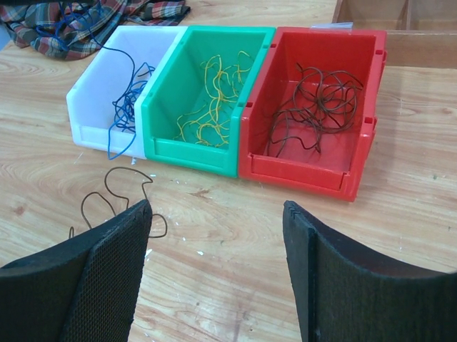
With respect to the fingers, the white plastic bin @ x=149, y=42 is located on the left.
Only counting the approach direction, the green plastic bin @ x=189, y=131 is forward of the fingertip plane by 0.22 m.
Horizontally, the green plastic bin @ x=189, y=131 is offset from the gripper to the left.
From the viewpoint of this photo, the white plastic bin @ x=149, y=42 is 0.44 m away.
